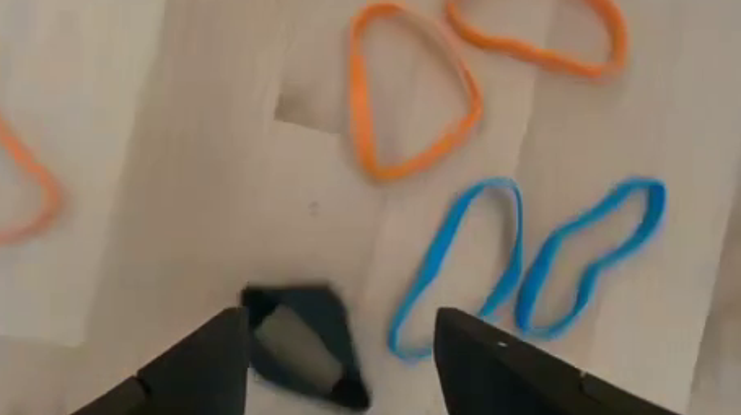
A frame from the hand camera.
> How much further along its pointing direction must the tool tip go to reach the level of the small dark triangular clip at (302, 347)?
(1) 7 centimeters
(2) 2 centimeters
(3) 4 centimeters
(4) 1 centimeter
1
> Which way is the small dark triangular clip at (302, 347) from the fingertips, left or right, and how far? A rough figure will do.
left: 1 centimeter
